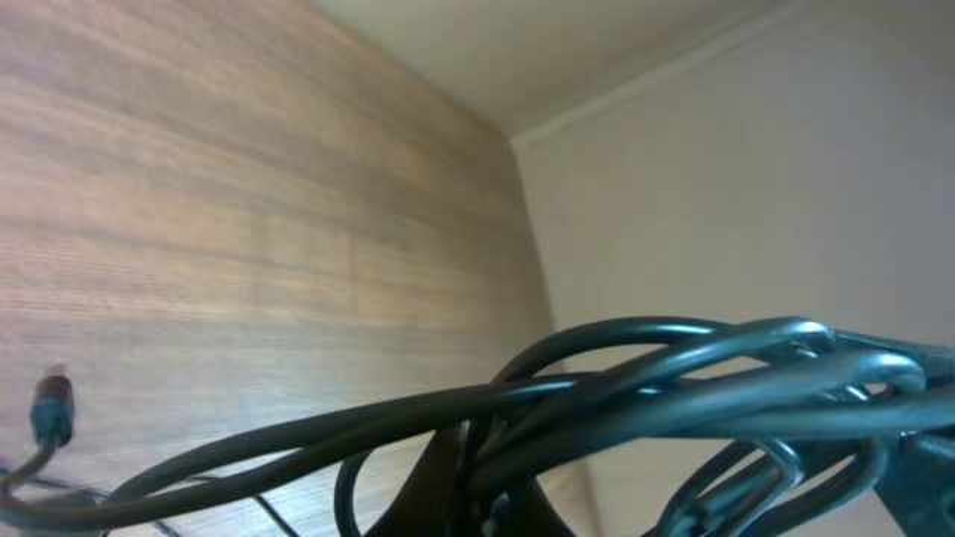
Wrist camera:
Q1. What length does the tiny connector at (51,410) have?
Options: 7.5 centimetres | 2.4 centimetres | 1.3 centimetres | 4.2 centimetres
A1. 4.2 centimetres

